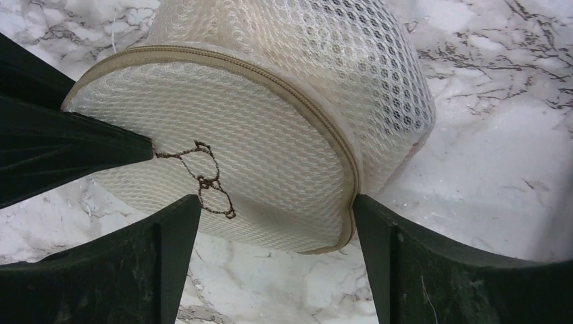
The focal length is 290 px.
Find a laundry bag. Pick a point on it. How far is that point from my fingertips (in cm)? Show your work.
Where the fingertips would meet: at (275, 200), depth ~ 14.9 cm
Laundry bag: at (271, 91), depth ~ 11.0 cm
Forward = object depth - fingertip depth = 11.0 - 14.9 = -3.9 cm
Right of the fingertips ~ 0.0 cm
Down from the fingertips ~ -4.6 cm
Total distance = sqrt(forward**2 + right**2 + down**2) = sqrt((-3.9)**2 + 0.0**2 + (-4.6)**2) = 6.0 cm
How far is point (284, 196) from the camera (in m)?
0.15
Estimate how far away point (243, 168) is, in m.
0.15
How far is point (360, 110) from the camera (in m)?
0.12
